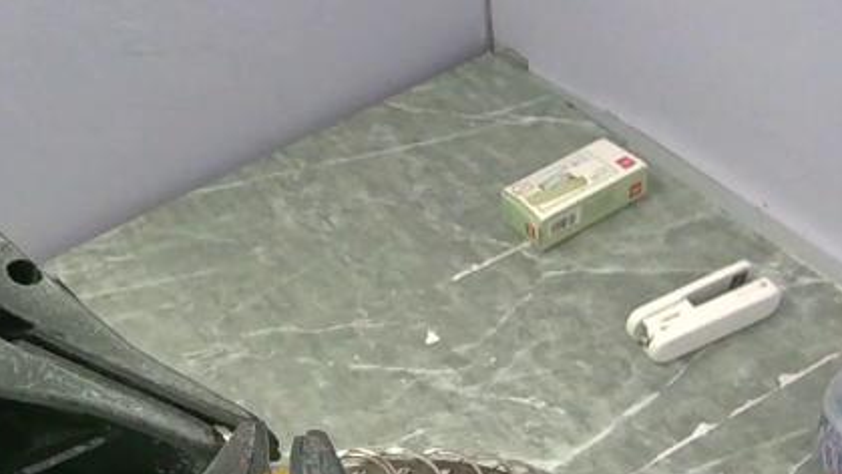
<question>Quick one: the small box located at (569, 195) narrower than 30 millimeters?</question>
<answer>nope</answer>
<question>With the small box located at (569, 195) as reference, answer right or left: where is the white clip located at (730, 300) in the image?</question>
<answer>right</answer>
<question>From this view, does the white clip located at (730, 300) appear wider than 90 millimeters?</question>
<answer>nope</answer>
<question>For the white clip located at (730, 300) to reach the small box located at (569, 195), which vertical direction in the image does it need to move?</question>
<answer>up</answer>
